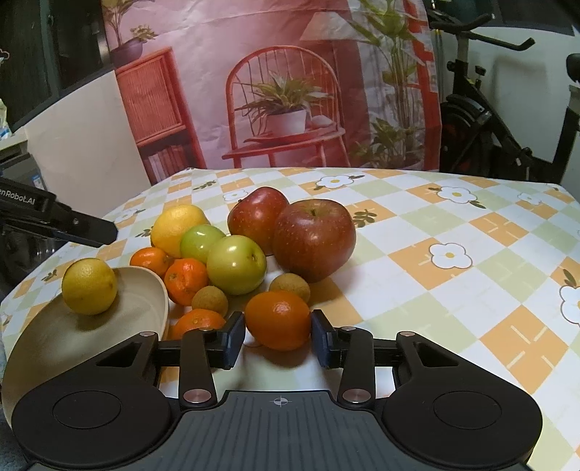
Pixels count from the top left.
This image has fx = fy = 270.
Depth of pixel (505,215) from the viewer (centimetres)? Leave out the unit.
22.6

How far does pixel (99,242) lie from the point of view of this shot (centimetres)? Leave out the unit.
17.7

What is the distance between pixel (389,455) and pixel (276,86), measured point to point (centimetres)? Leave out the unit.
96.6

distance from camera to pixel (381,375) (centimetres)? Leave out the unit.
12.8

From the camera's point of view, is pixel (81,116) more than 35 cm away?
Yes

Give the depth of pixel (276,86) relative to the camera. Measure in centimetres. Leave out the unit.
79.1

